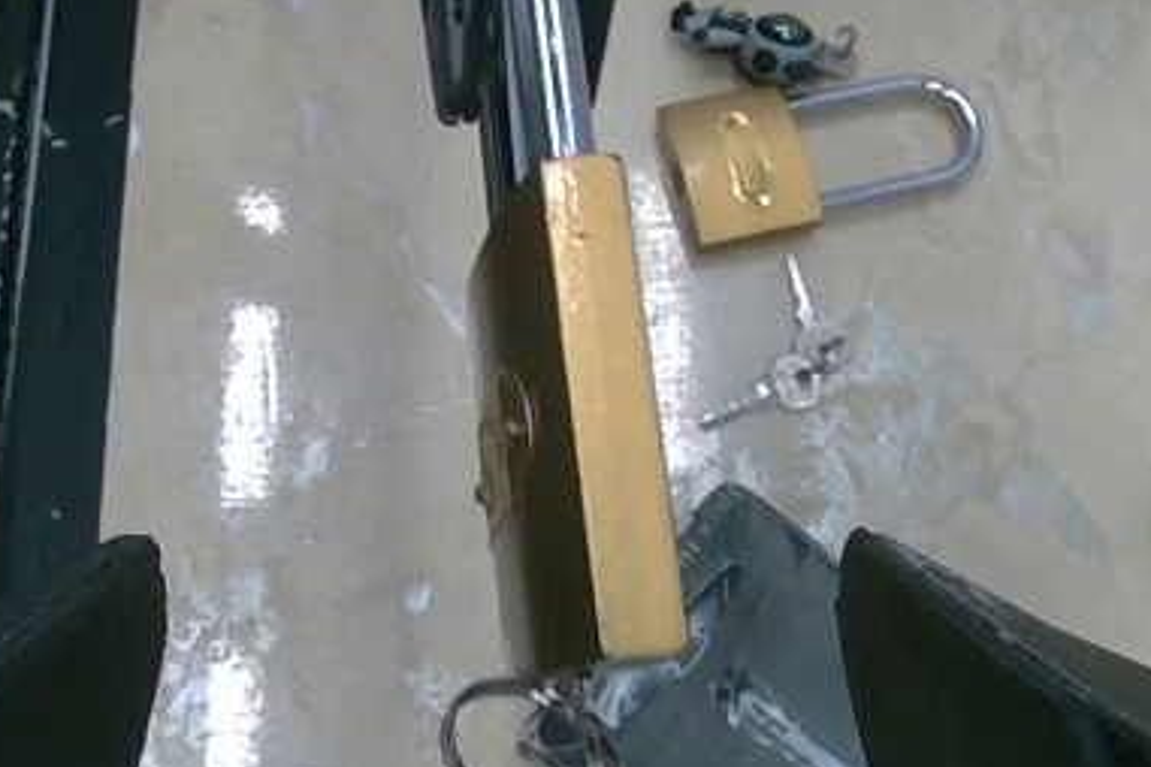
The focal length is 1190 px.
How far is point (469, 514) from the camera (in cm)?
40.0
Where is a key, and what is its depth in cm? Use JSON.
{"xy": [793, 385], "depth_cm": 41.1}
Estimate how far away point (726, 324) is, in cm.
41.8
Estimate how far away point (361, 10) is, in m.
0.46
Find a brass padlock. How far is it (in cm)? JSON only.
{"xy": [738, 149], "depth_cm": 42.1}
